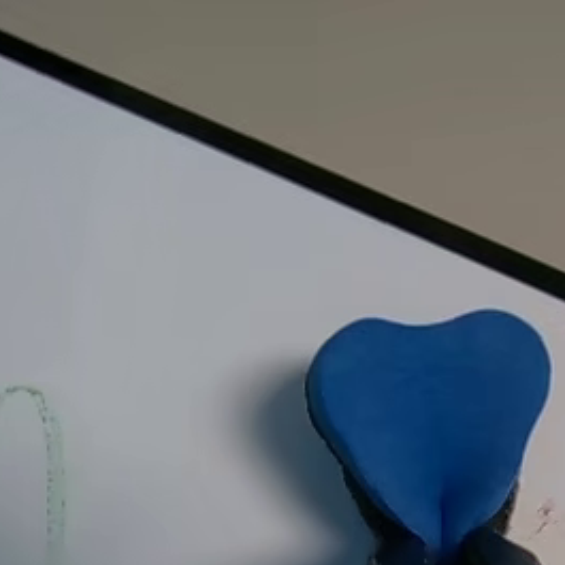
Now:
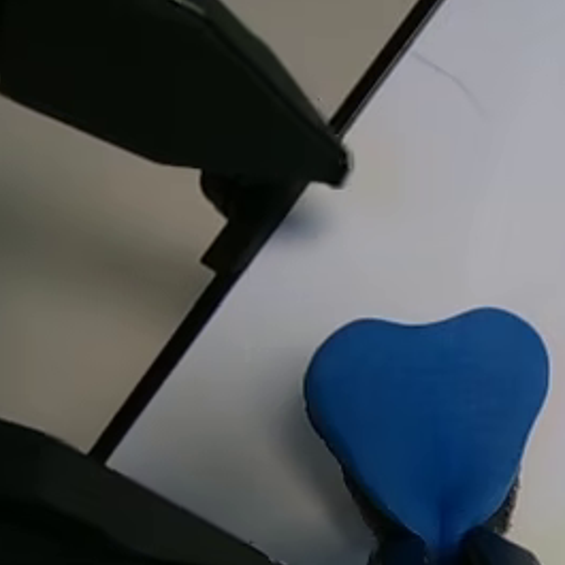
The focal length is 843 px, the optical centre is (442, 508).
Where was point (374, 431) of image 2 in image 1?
moved
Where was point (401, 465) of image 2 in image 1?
moved
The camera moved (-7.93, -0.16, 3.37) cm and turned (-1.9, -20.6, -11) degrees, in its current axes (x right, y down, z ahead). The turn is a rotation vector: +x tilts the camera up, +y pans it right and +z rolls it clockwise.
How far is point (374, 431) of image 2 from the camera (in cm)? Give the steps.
In image 1: it moved, so can't triangulate
Depth by eye ≈ 13.8 cm
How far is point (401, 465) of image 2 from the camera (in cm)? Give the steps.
In image 1: it moved, so can't triangulate
Depth by eye ≈ 13.4 cm
